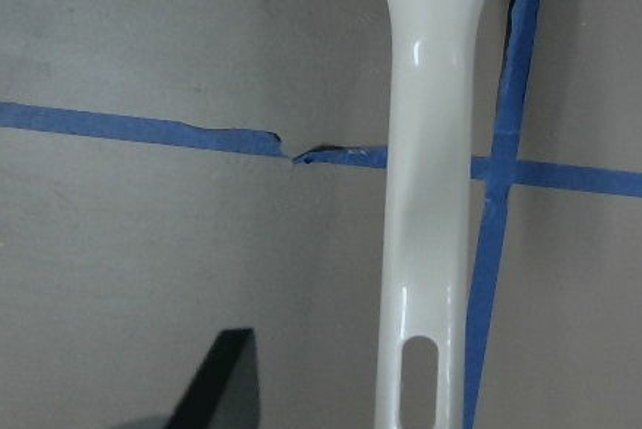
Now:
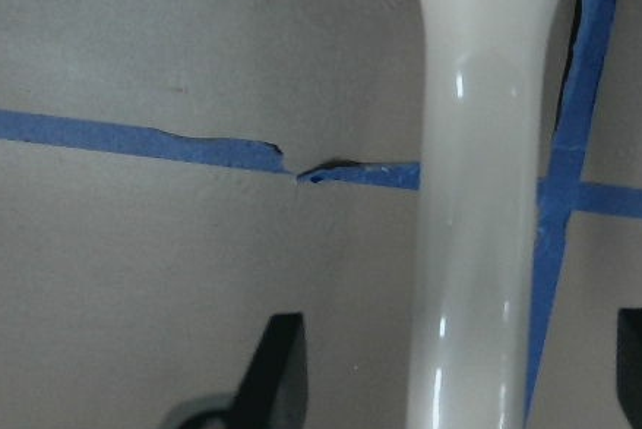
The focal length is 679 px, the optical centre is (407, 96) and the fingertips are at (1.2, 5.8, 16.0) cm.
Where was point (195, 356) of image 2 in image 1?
[202, 321]
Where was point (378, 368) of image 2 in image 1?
[357, 324]
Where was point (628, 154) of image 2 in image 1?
[552, 137]
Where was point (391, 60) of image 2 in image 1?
[367, 64]
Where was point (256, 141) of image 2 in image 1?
[260, 130]
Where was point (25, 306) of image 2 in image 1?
[59, 279]
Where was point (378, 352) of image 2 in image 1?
[357, 311]
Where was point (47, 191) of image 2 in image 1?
[86, 176]
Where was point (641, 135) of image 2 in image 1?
[561, 121]
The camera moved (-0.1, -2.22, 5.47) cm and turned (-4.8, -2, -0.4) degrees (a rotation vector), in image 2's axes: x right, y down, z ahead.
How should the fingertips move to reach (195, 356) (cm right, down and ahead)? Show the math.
Same point in image 1: (202, 321)
Lens distortion: small
With the camera's turn undone = (202, 321) rotated by (4.8, 2, 0.4) degrees = (231, 256)
Disparity in y = 256 - 356 = -100 px
Pixels from centre = 256 - 96 = 160 px
Depth = (focal length × move down - pixels from centre × move ahead) / disparity = (679 × (-2.22) - 160 × 5.47) / (-100) = (-1507.38 - 875.2) / (-100) = -2382.58 / (-100) = 23.8 cm
Right of the camera = (x - centre x) × depth / focal length = (195 - 407) × 23.8 / 679 = -7.4 cm
Down from the camera = (y - centre y) × depth / focal length = (356 - 96) × 23.8 / 679 = 9.1 cm
From the fingertips = (right, down, depth) - fingertips = (-7.4, 9.1, 23.8) - (1.2, 5.8, 16.0) = (-8.6, 3.3, 7.8) cm
Would closing now pinch that exact spot? no
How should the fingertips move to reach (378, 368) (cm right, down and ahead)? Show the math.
Same point in image 1: (357, 324)
Lens distortion: small
With the camera's turn undone = (357, 324) rotated by (4.8, 2, 0.4) degrees = (380, 262)
Disparity in y = 262 - 368 = -106 px
Pixels from centre = 262 - 96 = 166 px
Depth = (focal length × move down - pixels from centre × move ahead) / disparity = (679 × (-2.22) - 166 × 5.47) / (-106) = (-1507.38 - 908.02) / (-106) = -2415.4 / (-106) = 22.8 cm
Right of the camera = (x - centre x) × depth / focal length = (378 - 407) × 22.8 / 679 = -1.0 cm
Down from the camera = (y - centre y) × depth / focal length = (368 - 96) × 22.8 / 679 = 9.1 cm
From the fingertips = (right, down, depth) - fingertips = (-1.0, 9.1, 22.8) - (1.2, 5.8, 16.0) = (-2.2, 3.3, 6.8) cm
Would closing now pinch that exact spot? no
